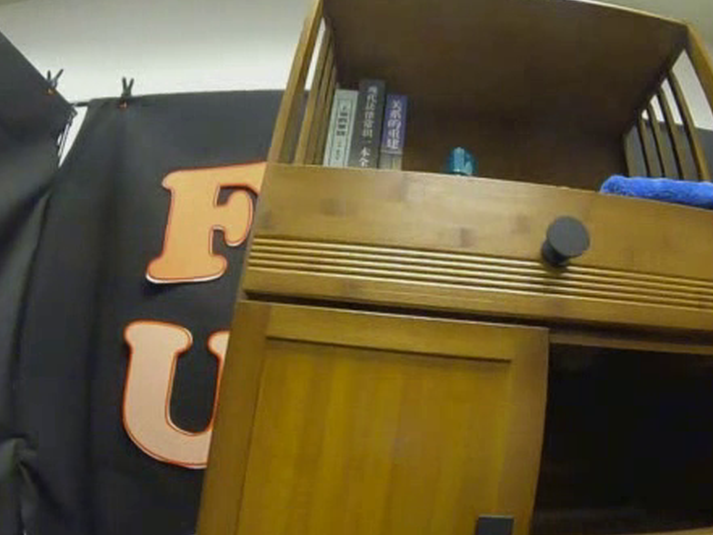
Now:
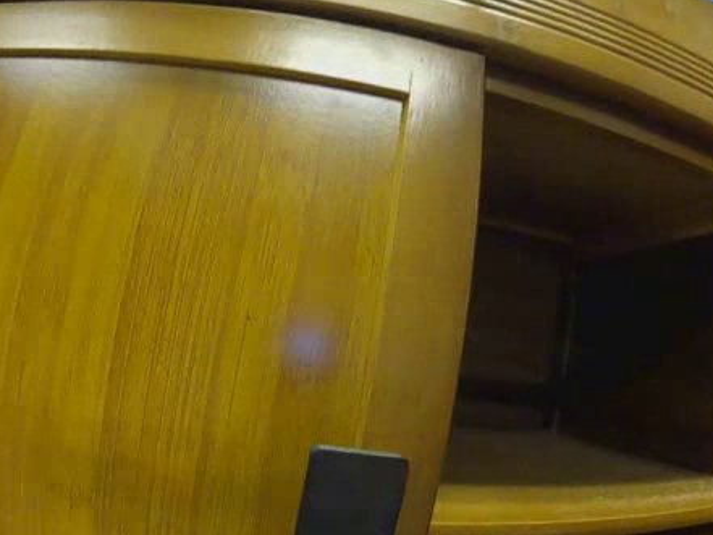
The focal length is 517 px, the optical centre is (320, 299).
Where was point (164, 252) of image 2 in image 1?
[402, 445]
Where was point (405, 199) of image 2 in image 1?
[509, 412]
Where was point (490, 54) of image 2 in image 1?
[553, 324]
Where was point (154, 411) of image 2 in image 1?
[399, 514]
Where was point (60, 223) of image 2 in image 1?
[350, 433]
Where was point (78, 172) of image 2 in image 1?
[357, 408]
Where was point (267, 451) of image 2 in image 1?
[450, 528]
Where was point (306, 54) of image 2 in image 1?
[455, 342]
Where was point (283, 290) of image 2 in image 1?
[456, 458]
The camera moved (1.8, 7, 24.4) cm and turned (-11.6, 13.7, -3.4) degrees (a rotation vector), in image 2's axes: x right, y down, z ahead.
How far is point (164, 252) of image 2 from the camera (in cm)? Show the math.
Same point in image 1: (402, 445)
Lens distortion: too large to triangulate
Depth by eye ≈ 18.4 cm
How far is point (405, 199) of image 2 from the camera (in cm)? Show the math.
Same point in image 1: (509, 412)
Lens distortion: too large to triangulate
Depth by eye ≈ 19.3 cm
